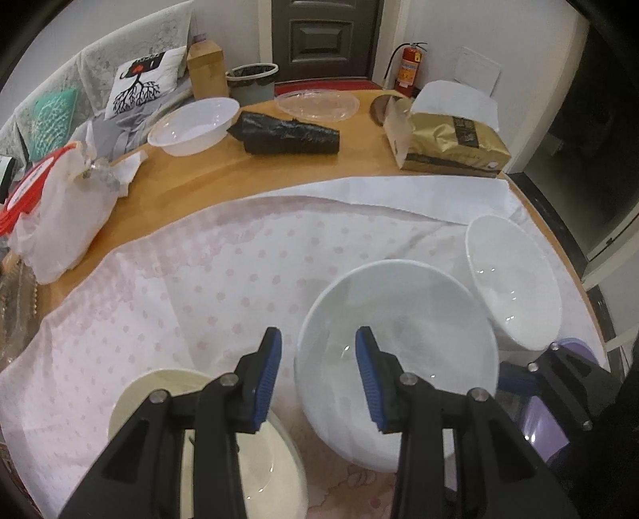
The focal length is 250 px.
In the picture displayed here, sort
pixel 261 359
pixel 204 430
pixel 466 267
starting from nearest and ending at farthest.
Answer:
pixel 204 430 → pixel 261 359 → pixel 466 267

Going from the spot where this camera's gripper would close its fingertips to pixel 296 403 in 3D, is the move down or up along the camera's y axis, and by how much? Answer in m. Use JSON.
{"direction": "down", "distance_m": 0.058}

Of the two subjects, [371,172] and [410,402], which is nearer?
[410,402]

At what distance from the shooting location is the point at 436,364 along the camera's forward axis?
147 millimetres

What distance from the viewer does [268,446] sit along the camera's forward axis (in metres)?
0.134

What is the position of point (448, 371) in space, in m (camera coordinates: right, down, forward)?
(0.087, 0.068, 0.138)

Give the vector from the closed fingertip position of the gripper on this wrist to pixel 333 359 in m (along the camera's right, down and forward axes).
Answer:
(0.009, 0.021, 0.015)

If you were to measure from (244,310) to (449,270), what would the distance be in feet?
0.609

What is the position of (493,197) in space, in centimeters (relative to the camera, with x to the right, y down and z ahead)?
(22.8, -9.5, 24.9)

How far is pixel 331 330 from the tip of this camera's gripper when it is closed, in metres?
0.013

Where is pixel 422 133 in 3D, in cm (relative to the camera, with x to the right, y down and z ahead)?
(11.6, -15.3, 22.6)

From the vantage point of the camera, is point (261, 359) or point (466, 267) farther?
point (466, 267)

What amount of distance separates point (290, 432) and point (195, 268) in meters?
0.155

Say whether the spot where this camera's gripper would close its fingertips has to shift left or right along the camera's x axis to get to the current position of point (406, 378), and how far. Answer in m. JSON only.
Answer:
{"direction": "right", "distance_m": 0.031}

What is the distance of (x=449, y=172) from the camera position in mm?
262

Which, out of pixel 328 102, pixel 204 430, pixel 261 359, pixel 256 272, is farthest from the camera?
pixel 328 102

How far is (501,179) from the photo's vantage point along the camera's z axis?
26.3cm

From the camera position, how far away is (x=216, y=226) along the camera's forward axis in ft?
0.713

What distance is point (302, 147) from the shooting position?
266 millimetres

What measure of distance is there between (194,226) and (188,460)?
0.205 m

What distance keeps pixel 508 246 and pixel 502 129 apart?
58.77 inches

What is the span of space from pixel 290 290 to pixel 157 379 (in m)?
0.120

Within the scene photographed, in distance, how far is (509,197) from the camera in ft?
0.839

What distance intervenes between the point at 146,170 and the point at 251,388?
343mm

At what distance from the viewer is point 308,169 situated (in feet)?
0.874

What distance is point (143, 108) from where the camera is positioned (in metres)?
0.641
